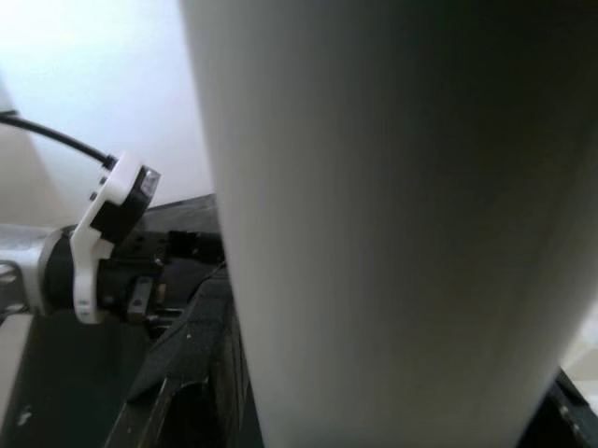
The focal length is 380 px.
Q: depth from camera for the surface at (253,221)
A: 2.2 inches
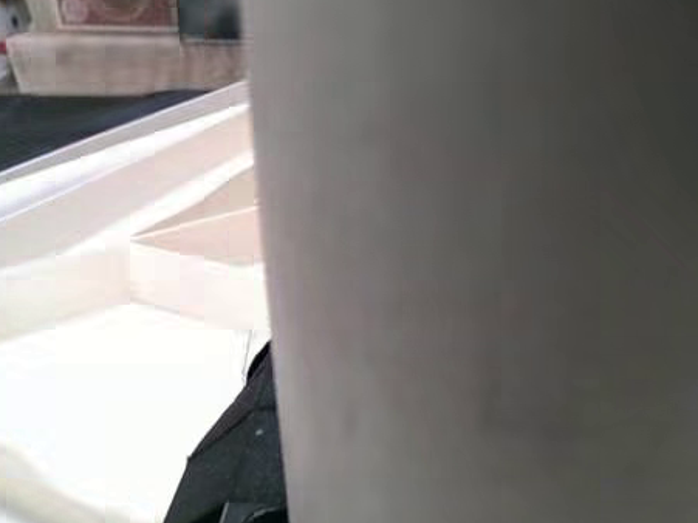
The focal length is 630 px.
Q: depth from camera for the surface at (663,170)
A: 1.6 inches
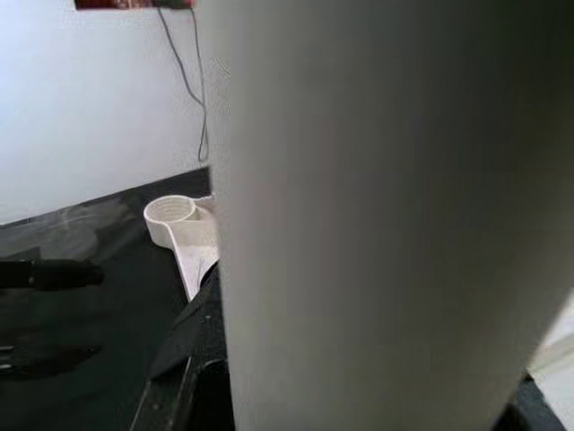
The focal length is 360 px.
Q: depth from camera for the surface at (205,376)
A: 2.4 inches
